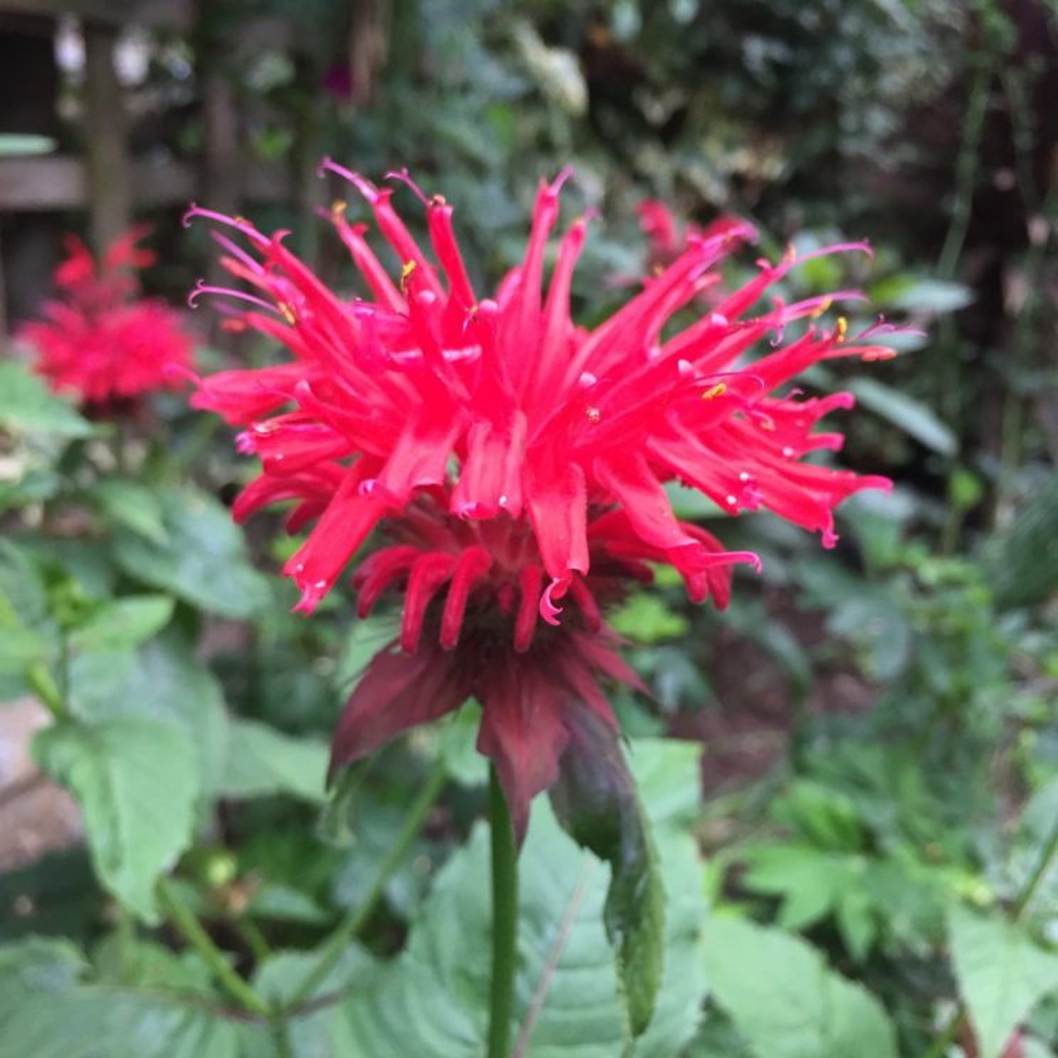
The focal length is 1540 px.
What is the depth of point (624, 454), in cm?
15.2
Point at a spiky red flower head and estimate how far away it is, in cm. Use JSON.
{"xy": [514, 458], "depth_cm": 15.0}
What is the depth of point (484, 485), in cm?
14.6
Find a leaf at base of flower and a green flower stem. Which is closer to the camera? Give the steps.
Leaf at base of flower: at (624, 848), depth: about 14.8 cm
Green flower stem: at (377, 888), depth: about 19.4 cm
Comparison: 14.8 < 19.4
Closer: leaf at base of flower
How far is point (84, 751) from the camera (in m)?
0.185
